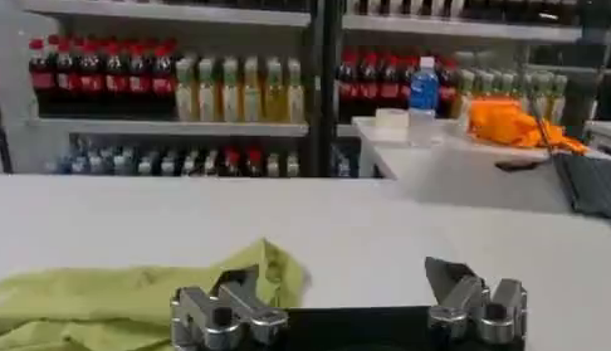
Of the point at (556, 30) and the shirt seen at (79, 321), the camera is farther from the point at (556, 30).
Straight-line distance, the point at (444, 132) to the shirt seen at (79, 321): 99 cm.
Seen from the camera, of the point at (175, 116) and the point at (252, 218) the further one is the point at (175, 116).
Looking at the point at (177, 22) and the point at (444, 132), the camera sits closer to the point at (444, 132).
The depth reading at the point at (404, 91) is 143 cm.
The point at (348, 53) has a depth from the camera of 141 cm.
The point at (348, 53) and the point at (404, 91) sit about 23 cm from each other.
